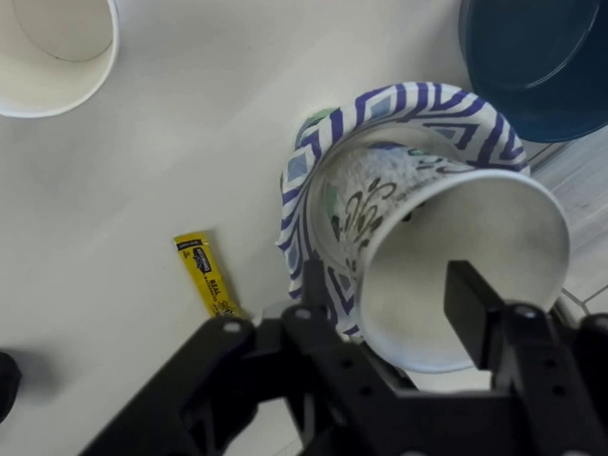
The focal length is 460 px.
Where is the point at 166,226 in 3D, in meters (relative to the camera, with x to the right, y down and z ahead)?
(-0.115, -0.001, 0.386)

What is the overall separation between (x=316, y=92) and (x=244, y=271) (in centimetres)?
16.9

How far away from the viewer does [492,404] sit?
93 mm

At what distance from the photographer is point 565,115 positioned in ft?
1.22

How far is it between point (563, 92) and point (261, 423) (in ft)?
1.47

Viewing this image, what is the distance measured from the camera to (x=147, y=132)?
34.9cm

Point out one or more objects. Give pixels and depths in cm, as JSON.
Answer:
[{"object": "blue-patterned bowl", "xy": [368, 104], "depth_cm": 22.4}]

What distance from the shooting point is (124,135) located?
1.137ft

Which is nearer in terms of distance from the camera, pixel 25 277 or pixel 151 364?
pixel 25 277

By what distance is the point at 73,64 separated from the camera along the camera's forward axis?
31.0 centimetres

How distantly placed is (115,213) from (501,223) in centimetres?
29.2

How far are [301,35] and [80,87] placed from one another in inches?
6.47

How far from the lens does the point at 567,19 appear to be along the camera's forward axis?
379 mm

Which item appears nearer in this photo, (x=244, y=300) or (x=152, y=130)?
(x=152, y=130)

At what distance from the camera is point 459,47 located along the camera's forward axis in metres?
0.37

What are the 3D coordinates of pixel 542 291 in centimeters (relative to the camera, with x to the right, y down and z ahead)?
(9.9, 2.6, 19.3)

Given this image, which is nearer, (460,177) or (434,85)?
(460,177)

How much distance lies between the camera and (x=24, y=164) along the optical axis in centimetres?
34.0
